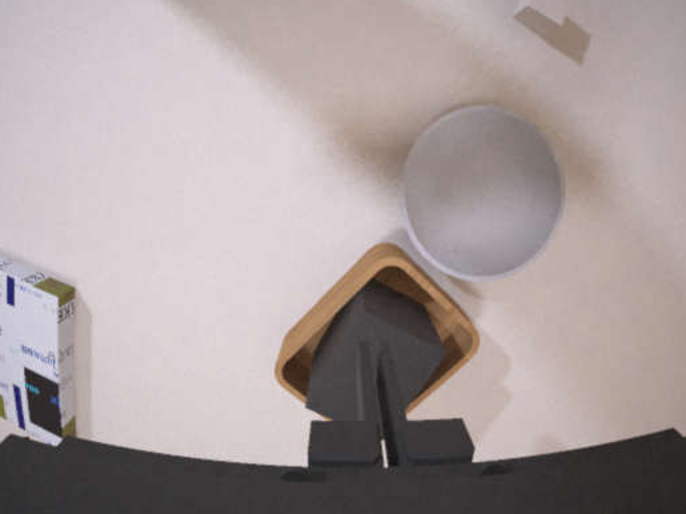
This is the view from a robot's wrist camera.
The distance from the camera to the bowl at (482, 193) exceeds that to the block at (372, 324) by 4.7 cm.
Comparing the point at (335, 365) with the point at (24, 306), the object at greater depth is the point at (24, 306).
In the comparison between the point at (352, 389) and the point at (604, 340), the closer to the camera is the point at (352, 389).
The point at (129, 273) appears at a camera distance of 25.0 cm.
From the viewpoint of this photo, the point at (589, 113) is 22.2 cm away.
From where the picture was taken, the point at (592, 53) is about 21.2 cm away.
The bowl at (482, 193) and the block at (372, 324) are 10.7 cm apart.
Measured point to point, the point at (129, 273) and the point at (335, 365) are 15.5 cm apart.
